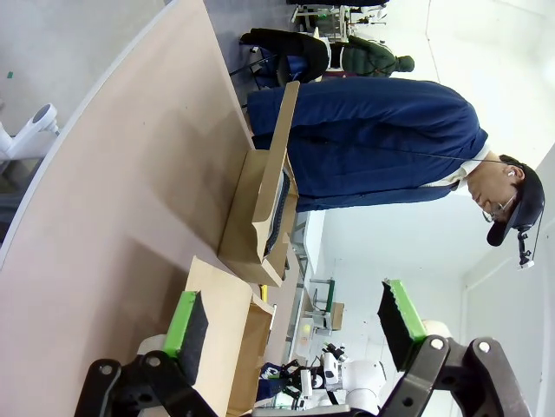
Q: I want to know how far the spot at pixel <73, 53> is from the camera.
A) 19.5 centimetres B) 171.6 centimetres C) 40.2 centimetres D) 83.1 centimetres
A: D
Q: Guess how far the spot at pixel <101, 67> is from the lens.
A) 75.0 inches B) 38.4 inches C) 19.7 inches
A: B
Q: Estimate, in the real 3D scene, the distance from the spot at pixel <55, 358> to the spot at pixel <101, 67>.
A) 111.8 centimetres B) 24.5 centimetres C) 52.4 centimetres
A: A
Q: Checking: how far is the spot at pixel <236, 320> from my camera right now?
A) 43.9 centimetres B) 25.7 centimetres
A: A
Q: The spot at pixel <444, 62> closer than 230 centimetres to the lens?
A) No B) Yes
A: A
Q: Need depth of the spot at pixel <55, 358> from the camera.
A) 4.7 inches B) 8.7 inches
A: B
